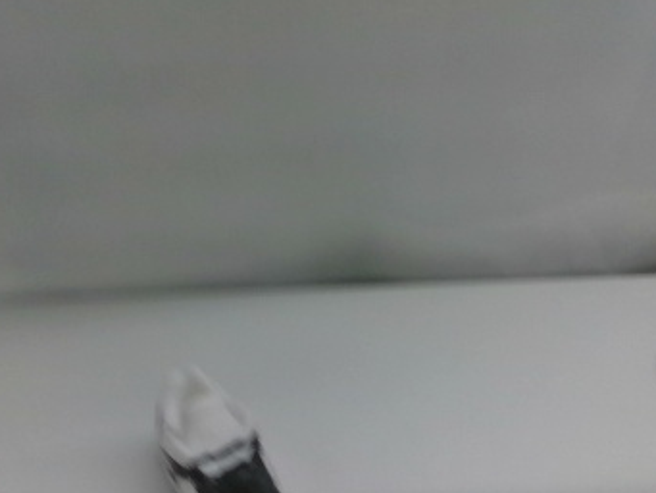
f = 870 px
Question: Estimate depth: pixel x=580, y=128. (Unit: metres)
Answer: That's 0.574 m.

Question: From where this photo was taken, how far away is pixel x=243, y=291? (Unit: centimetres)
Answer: That's 61.7 cm.

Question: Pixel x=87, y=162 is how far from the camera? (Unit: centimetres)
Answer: Approximately 56.9 cm.

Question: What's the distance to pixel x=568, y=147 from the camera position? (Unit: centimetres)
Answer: The depth is 58.1 cm.

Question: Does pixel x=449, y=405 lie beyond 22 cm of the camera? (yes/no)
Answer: Yes.

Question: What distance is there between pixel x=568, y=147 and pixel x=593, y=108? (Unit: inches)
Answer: Estimated: 1.2 in.

